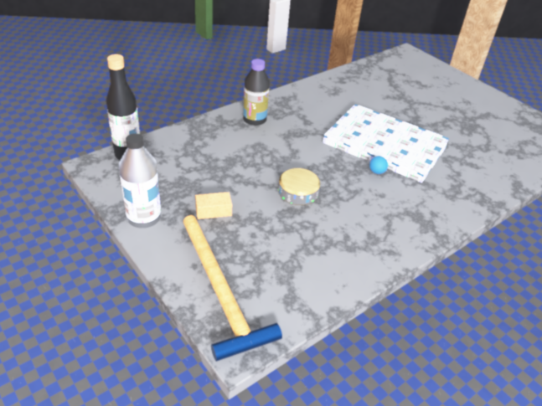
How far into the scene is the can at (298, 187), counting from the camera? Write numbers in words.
One hundred nine centimetres.
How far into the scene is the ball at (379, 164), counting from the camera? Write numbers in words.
One hundred seventeen centimetres.
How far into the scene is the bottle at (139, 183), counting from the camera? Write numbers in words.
Ninety-five centimetres.
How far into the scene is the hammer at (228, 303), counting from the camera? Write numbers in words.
Eighty-eight centimetres.
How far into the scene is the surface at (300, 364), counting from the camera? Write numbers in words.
One hundred sixty-seven centimetres.
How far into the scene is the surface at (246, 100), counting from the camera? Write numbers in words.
One hundred twenty-seven centimetres.
